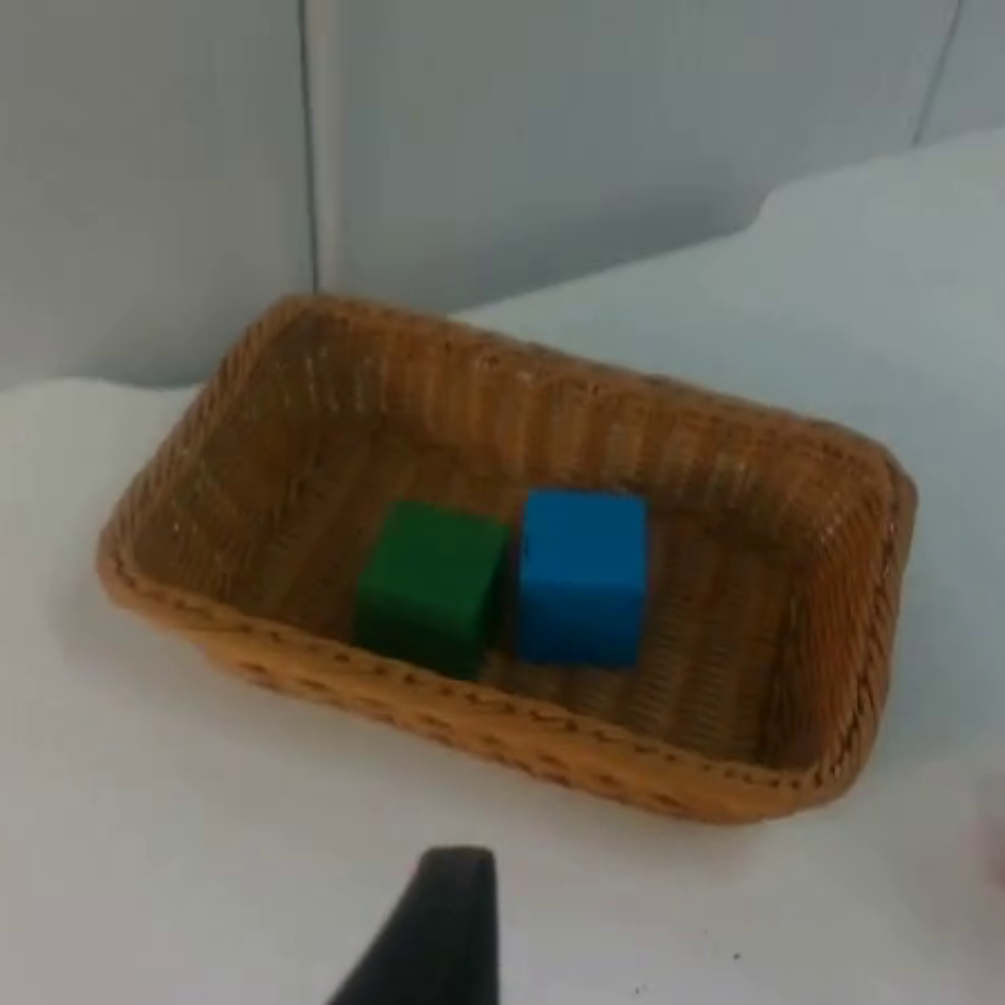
Which would take less wrapping paper to cover completely, the blue cube at pixel 580,574 or the basket at pixel 829,650?
A: the blue cube
B: the basket
=> A: the blue cube
To photograph it on a seamless paper sweep, which of the blue cube at pixel 580,574 or the basket at pixel 829,650 would need the shorter sheet?
A: the basket
B: the blue cube
=> B: the blue cube
If the camera were level and pointing due north, would the basket at pixel 829,650 be toward the east or west?
A: east
B: west
=> A: east
